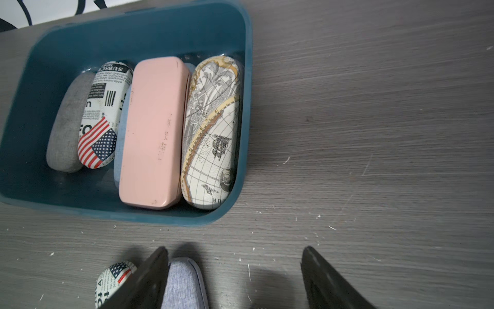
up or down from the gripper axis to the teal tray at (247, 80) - Up.
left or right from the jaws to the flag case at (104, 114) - Left.
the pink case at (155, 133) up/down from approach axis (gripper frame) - 2 cm up.
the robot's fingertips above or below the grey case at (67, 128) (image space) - Below.
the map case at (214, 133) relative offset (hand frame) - 3 cm to the left / 3 cm up / 10 cm forward.
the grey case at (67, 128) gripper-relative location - 26 cm to the left / 1 cm up / 19 cm forward.
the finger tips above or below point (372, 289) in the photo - Above.
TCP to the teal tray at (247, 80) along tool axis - 13 cm.
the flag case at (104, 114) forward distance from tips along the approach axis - 19 cm.
